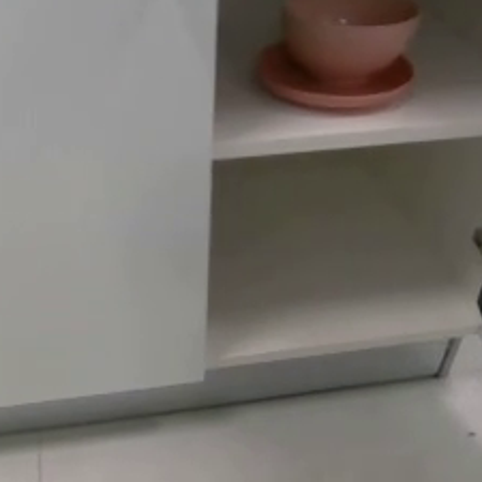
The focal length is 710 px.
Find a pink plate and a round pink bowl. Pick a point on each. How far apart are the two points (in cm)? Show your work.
Pink plate: at (290, 82), depth ≈ 73.7 cm
Round pink bowl: at (337, 48), depth ≈ 71.6 cm
Difference in the image plane ≈ 5.3 cm
Depth difference = 73.7 - 71.6 = 2.1 cm
Straight-line distance = √(difference in the image plane² + depth difference²) = √(5.3² + 2.1²) = 5.7 cm
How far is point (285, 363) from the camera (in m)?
0.933
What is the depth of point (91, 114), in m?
0.617
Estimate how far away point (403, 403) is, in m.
0.965
